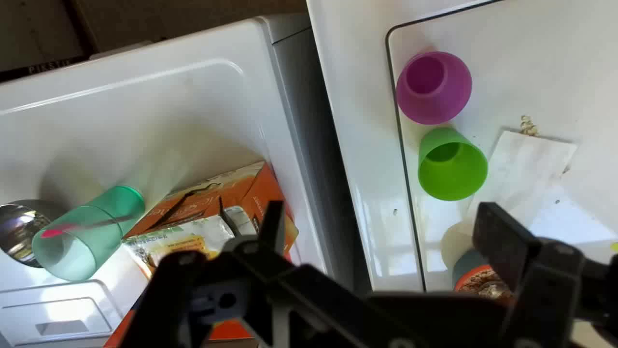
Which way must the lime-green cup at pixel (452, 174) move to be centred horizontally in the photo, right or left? Left.
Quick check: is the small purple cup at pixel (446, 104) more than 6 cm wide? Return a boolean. True
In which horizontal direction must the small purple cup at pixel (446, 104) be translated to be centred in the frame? Left.
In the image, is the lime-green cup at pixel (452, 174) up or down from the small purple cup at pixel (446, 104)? Down.
